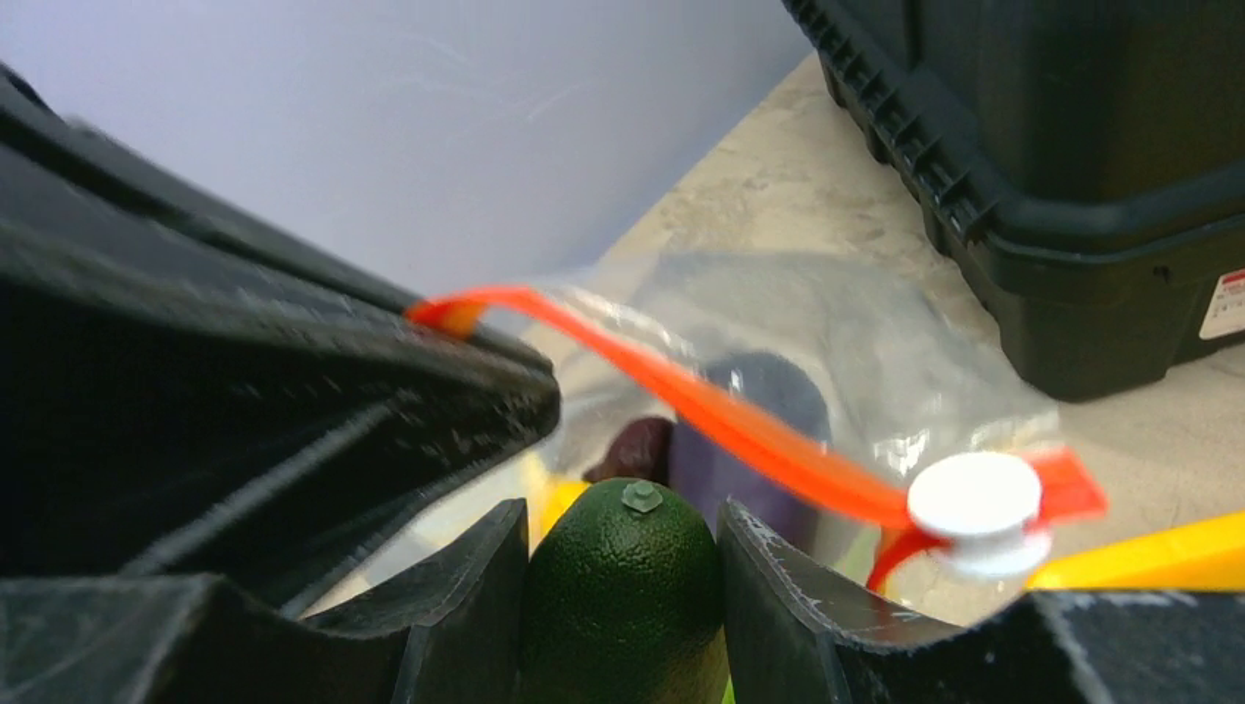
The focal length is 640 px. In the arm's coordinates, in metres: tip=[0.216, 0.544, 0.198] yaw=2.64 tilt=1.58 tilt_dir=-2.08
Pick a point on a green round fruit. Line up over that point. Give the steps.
Green round fruit: pixel (624, 587)
Where the gripper would land: (623, 516)
Gap right in the image ~ 0.007 m
Gap up in the image ~ -0.027 m
Image right, in the arm's axes = (cos(yaw), sin(yaw)) = (cos(2.64), sin(2.64)) = (-0.877, 0.481)
Image up, in the arm's axes = (-sin(yaw), cos(yaw)) = (-0.481, -0.877)
Move = gap right * image right + gap up * image up = 0.007 * (-0.877, 0.481) + (-0.027) * (-0.481, -0.877) = (0.007, 0.027) m
Target = tip + move = (0.216, 0.544) + (0.007, 0.027) = (0.223, 0.571) m
Length of the move = sqrt(0.007**2 + 0.027**2) = 0.028 m
Lined up before moving (within 0.02 m)? 0.028 >= 0.02, so no
